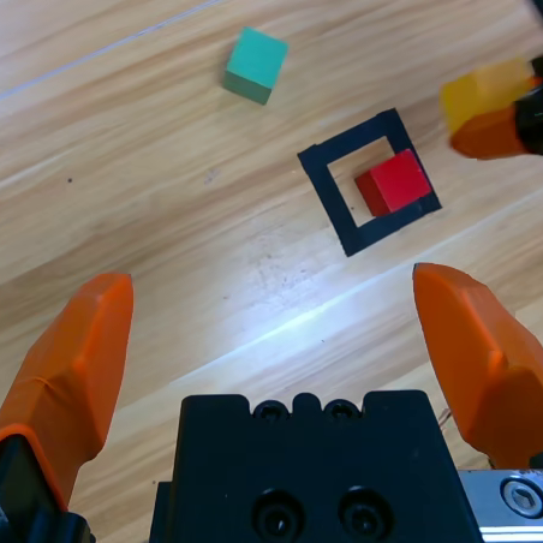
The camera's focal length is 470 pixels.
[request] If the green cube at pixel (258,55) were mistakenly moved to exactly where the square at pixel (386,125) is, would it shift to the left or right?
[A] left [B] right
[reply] B
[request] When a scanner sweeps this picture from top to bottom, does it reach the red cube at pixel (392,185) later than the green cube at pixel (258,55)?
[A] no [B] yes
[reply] B
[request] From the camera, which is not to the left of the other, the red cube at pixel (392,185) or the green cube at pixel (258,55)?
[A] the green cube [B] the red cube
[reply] B
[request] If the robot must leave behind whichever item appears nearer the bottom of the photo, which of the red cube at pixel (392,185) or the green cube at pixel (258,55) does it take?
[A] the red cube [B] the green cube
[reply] B
